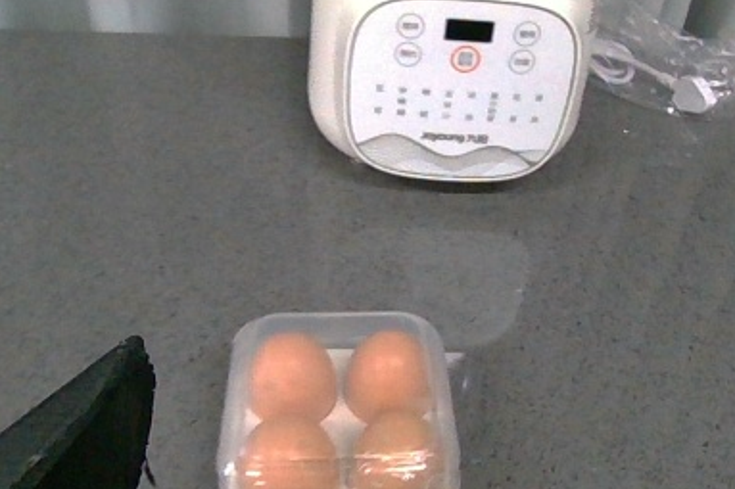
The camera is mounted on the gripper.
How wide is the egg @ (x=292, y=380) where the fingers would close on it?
A grasp on the egg @ (x=292, y=380) requires a jaw opening of about 3.9 cm.

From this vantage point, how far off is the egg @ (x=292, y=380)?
The depth of the egg @ (x=292, y=380) is 34.8 cm.

